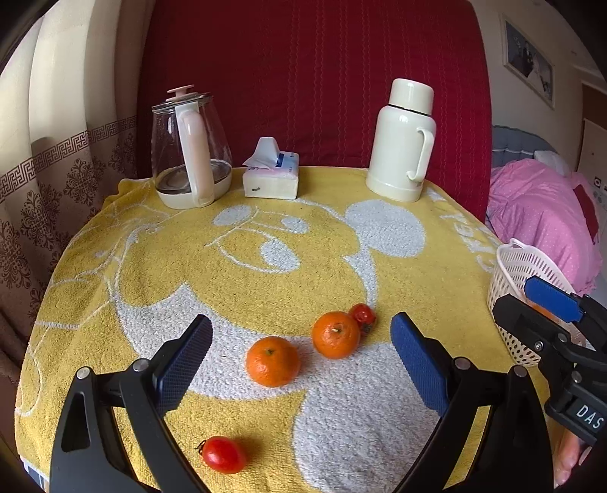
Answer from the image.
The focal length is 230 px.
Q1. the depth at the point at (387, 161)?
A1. approx. 0.401 metres

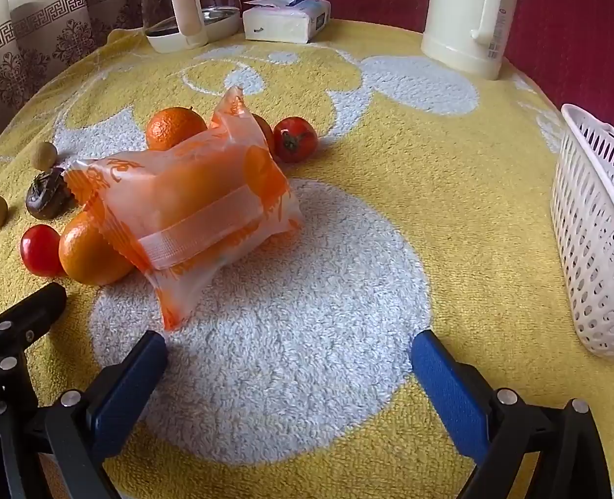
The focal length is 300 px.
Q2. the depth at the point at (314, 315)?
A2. approx. 0.120 metres

